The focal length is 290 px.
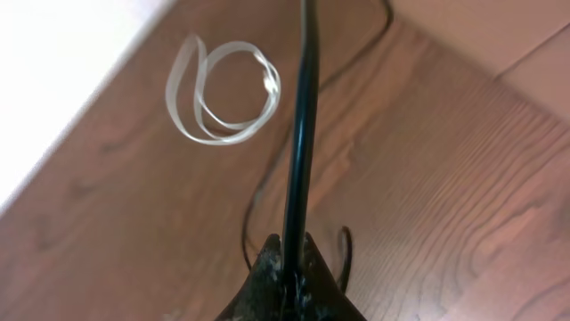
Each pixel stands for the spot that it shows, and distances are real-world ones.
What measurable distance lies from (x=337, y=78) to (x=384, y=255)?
21.7cm

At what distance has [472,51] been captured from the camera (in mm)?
326

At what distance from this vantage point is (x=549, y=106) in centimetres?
31.0

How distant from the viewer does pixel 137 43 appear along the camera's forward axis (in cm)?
42.2

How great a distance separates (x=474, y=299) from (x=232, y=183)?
0.302 meters

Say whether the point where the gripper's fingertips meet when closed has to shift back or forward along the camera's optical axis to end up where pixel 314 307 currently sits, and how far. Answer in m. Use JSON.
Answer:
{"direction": "back", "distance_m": 0.035}

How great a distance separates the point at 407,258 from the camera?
0.323 meters

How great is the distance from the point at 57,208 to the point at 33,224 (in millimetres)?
47

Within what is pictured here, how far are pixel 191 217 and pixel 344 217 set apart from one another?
195mm

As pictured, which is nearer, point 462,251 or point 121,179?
point 462,251

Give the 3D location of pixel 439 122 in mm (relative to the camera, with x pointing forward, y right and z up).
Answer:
(331, 181, 42)

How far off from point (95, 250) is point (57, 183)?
0.389 feet

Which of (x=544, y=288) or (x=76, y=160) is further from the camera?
(x=76, y=160)

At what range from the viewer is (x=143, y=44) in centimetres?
42.0

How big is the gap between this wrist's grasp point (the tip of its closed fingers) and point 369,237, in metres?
0.265

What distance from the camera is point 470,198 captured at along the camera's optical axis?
317 mm

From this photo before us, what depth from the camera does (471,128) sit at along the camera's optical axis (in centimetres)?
32.4

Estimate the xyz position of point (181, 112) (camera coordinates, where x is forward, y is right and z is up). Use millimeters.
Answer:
(396, -139, 64)

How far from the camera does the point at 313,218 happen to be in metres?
0.348

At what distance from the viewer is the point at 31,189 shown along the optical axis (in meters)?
0.431

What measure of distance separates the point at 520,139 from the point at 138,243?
18.93 inches

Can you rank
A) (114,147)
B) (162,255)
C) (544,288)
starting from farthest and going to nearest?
(114,147), (162,255), (544,288)

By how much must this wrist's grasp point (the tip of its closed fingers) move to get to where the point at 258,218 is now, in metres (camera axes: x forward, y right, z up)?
(0.266, -0.029, -0.038)

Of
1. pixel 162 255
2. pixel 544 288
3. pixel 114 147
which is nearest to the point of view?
pixel 544 288

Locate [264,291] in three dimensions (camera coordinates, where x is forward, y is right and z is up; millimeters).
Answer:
(66, -4, -30)

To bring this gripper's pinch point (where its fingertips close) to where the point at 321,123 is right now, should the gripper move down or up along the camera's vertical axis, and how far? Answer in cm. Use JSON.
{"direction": "up", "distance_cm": 7.9}

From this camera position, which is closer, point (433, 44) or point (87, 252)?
point (433, 44)
